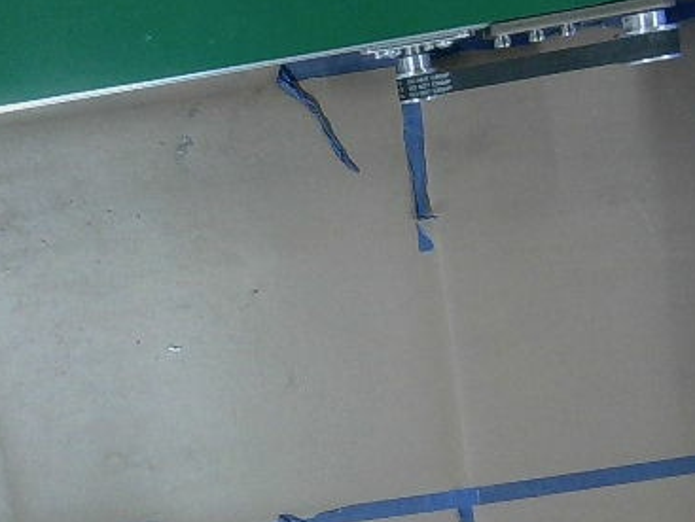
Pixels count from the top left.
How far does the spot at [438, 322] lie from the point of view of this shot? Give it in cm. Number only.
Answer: 46.6
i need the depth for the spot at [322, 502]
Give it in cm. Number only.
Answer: 48.5
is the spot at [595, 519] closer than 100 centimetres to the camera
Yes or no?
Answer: Yes.
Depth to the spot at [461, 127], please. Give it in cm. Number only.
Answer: 44.7
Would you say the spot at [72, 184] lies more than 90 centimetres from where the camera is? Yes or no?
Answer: No.
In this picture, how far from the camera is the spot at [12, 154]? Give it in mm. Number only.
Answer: 452
